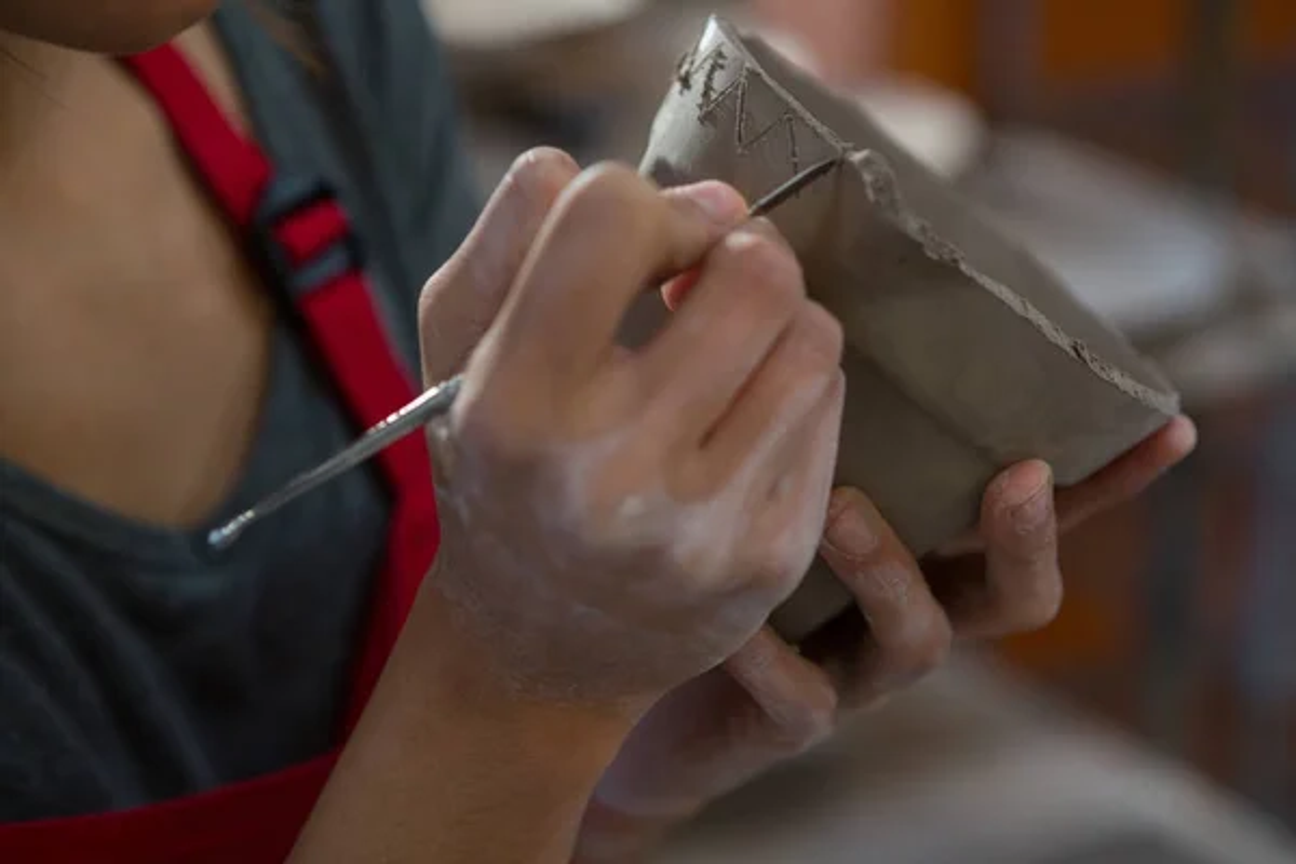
### the depth at point 1139,405 in inches?
20.7 inches

### Which of point 759,534 or point 31,426 is the shorter distance from the camera?
point 759,534

### depth from camera for the carving tool at 433,402
(Unit: inches)
18.9 inches

### Report the depth value at point 908,491. (Unit: inches)
20.9 inches

### how far between the carving tool at 433,402 and point 759,534
(Unit: inches)
2.6 inches

### Kindly provide the distance between point 1139,405 and point 908,491. (Unit: inches)
2.0 inches

